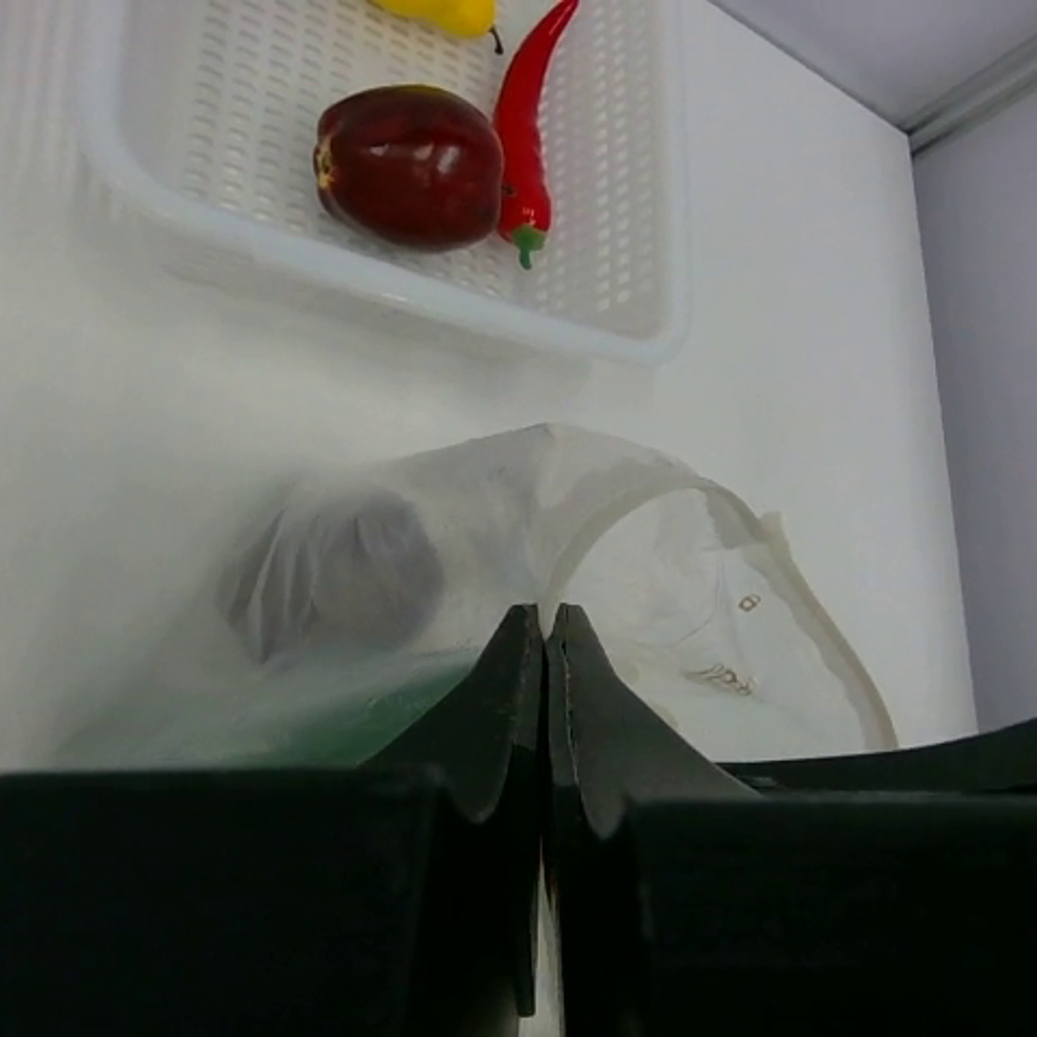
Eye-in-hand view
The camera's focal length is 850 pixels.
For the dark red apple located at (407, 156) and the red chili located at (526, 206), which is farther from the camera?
The red chili
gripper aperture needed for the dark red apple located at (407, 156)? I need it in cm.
8.6 centimeters
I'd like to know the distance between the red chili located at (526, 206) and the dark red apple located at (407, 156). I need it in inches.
3.7 inches
